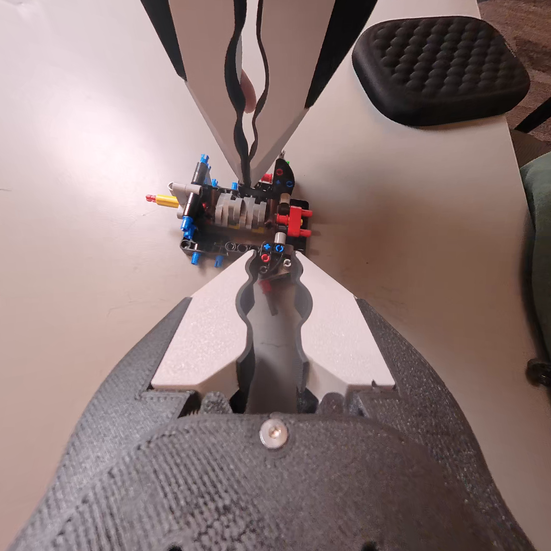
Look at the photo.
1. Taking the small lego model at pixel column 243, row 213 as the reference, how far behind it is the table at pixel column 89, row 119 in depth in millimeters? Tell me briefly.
39 millimetres behind.
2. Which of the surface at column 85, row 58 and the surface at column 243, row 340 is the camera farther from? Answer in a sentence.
My answer is the surface at column 85, row 58.
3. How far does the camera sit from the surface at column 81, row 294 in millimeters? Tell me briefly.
153 millimetres.
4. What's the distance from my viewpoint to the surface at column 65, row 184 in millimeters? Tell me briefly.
Maybe 173 millimetres.
